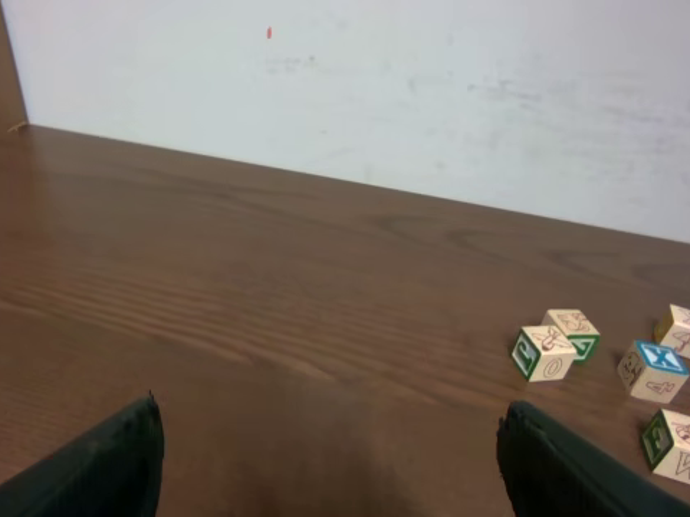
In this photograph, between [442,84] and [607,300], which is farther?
[442,84]

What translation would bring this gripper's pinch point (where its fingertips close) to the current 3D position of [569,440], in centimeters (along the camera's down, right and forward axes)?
(-0.5, 4.0, -2.0)

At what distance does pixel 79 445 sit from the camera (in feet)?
0.227

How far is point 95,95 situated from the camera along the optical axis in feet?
2.034

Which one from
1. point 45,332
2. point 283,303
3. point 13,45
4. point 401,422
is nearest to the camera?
point 401,422

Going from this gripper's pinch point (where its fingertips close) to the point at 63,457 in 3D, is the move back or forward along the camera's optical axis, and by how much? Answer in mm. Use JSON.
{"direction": "back", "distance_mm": 29}

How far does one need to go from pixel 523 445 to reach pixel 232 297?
1.061 feet

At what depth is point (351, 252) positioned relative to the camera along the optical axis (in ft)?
1.544

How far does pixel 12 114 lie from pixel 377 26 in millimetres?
511

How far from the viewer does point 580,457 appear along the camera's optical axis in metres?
0.070

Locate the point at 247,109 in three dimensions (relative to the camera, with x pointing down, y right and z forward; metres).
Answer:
(-0.190, -0.124, 0.594)

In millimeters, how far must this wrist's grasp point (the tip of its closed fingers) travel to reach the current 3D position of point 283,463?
194

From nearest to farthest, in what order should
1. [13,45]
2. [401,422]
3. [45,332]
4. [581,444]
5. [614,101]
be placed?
1. [581,444]
2. [401,422]
3. [45,332]
4. [614,101]
5. [13,45]

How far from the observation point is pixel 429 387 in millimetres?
331

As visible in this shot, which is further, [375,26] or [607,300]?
[375,26]

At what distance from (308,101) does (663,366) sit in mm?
453

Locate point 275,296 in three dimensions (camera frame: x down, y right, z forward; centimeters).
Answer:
(3.2, -5.9, 39.4)

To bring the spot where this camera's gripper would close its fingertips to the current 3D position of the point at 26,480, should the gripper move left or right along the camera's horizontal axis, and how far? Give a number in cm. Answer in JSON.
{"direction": "left", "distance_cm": 3.8}

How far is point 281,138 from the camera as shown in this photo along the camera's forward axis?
0.605 meters

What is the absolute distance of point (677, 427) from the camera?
0.945 ft

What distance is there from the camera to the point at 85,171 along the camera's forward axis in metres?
0.551

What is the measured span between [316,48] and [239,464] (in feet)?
1.508

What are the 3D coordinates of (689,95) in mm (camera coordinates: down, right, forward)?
(-174, 367, 503)

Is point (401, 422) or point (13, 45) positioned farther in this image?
point (13, 45)

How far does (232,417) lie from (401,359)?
0.427ft

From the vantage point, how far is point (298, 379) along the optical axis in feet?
1.051

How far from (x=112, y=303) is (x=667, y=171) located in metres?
0.599
